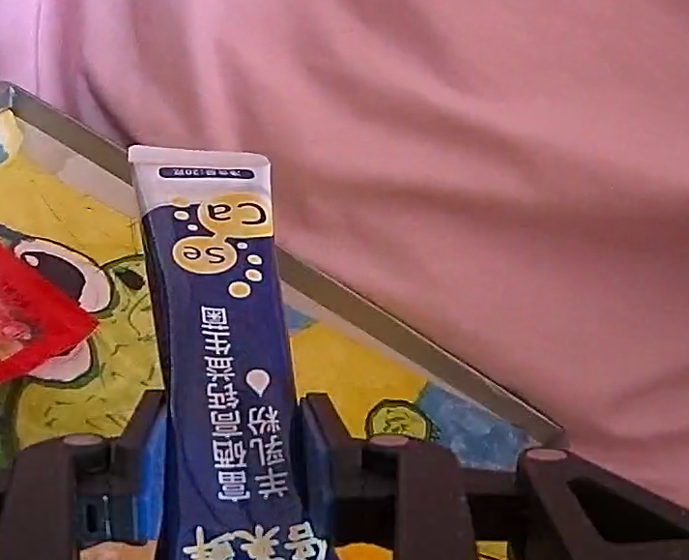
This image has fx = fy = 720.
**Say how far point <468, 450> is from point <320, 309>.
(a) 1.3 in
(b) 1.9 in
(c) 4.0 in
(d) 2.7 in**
(c) 4.0 in

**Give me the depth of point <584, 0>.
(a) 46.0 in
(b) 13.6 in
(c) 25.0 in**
(b) 13.6 in

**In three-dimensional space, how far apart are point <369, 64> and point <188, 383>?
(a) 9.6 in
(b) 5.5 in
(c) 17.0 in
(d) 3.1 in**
(a) 9.6 in

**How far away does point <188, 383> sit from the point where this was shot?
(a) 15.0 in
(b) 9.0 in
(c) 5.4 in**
(c) 5.4 in

